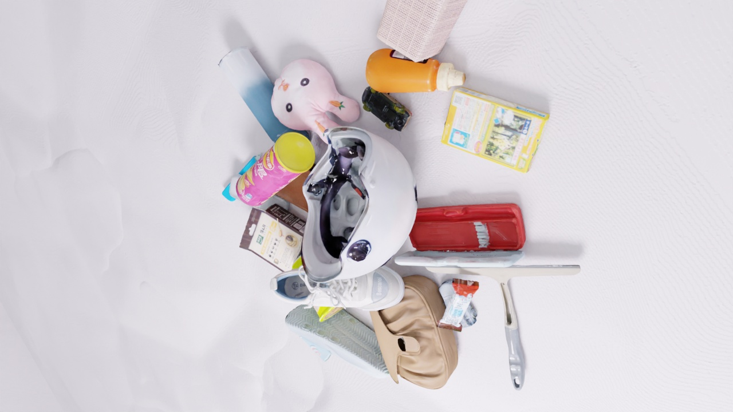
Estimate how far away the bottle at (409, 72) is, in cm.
79.2
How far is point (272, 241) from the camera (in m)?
1.040
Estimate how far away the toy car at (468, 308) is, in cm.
92.2
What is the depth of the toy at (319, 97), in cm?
90.7
